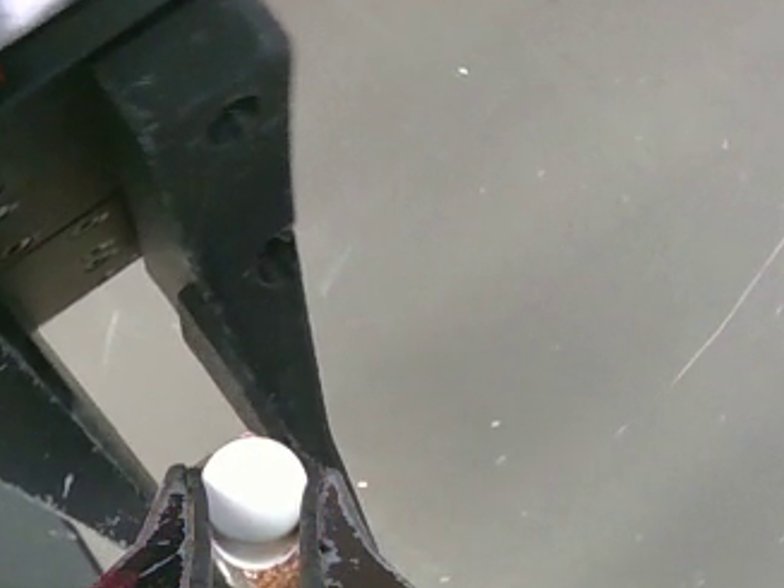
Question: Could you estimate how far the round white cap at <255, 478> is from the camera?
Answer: 133 mm

